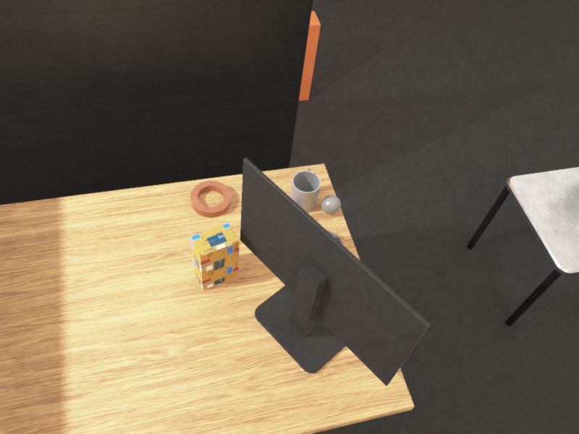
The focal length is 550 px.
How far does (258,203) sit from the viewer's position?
1.212 m

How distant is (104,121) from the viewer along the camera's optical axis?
179.7 cm

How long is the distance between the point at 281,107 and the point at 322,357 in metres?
0.958

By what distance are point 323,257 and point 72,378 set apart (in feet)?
2.115

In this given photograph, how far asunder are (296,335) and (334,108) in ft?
5.948

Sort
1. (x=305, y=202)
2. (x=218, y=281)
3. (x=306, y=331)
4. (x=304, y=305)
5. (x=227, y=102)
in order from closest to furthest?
(x=304, y=305), (x=306, y=331), (x=218, y=281), (x=305, y=202), (x=227, y=102)

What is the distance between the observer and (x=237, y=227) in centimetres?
154.0

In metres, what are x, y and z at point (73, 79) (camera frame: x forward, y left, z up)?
(1.639, 0.643, 0.410)

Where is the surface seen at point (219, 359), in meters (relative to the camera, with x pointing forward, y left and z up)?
(1.313, 0.166, -0.339)

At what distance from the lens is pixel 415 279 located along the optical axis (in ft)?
7.706

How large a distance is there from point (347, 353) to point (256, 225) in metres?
0.391

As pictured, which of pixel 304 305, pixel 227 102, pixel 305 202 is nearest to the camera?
pixel 304 305

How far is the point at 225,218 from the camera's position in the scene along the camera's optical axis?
1555 millimetres

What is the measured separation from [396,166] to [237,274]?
1502 millimetres

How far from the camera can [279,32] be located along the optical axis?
1686 millimetres

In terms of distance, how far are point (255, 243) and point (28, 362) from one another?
58.9 cm

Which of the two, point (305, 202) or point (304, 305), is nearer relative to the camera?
point (304, 305)

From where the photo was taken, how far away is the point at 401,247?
2441mm

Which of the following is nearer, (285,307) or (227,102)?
(285,307)

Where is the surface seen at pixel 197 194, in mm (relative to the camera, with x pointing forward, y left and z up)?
(1567, 260, 65)

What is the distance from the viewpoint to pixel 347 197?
101.55 inches

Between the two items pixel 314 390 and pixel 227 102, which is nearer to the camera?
pixel 314 390

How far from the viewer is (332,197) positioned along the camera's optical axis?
1.564m
